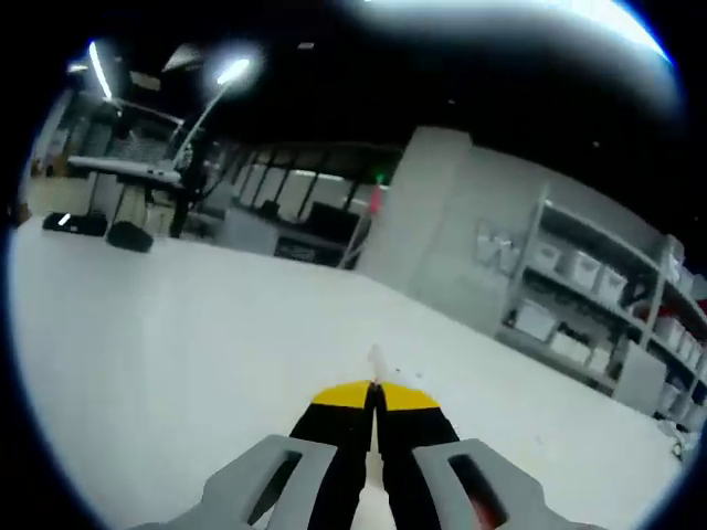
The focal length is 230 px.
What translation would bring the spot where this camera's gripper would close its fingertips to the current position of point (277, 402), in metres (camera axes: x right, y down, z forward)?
(-0.083, 0.047, 0.029)

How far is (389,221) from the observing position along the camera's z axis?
8.854 ft

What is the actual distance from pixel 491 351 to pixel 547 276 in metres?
1.45

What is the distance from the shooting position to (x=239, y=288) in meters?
0.33

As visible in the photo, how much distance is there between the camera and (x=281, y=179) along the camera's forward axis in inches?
171.30

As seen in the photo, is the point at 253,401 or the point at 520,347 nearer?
the point at 253,401

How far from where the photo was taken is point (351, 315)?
17.70 inches

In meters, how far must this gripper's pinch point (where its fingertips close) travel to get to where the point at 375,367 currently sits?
0.17

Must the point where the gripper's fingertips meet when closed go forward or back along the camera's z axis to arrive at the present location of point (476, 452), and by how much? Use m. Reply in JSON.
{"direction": "back", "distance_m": 0.080}

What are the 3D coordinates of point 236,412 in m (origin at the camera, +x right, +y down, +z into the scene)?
(-0.092, 0.098, 0.126)

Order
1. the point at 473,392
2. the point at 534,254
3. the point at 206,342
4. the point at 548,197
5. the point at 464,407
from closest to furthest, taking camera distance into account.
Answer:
the point at 206,342
the point at 464,407
the point at 473,392
the point at 534,254
the point at 548,197

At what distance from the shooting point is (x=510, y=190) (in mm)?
2141

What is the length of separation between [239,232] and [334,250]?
105.6 cm

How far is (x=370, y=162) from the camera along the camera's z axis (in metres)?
3.52

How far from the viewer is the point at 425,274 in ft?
7.88

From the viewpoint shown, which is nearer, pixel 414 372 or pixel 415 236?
pixel 414 372

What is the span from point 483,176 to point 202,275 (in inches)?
109.68

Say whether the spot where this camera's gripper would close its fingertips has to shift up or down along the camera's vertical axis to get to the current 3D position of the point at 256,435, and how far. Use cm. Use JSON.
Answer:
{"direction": "down", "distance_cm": 5.2}

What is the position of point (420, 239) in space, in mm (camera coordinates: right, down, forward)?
(591, -389, 2536)

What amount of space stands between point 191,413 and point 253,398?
55mm

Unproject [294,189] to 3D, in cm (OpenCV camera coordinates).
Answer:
(-140.6, -164.1, 417.1)

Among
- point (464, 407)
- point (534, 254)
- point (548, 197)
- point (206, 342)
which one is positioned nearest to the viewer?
point (206, 342)

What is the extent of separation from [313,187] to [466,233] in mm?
2863

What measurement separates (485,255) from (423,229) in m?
0.75

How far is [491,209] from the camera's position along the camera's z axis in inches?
88.59

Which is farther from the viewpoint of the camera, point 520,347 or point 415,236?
point 415,236

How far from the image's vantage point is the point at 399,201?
8.728 ft
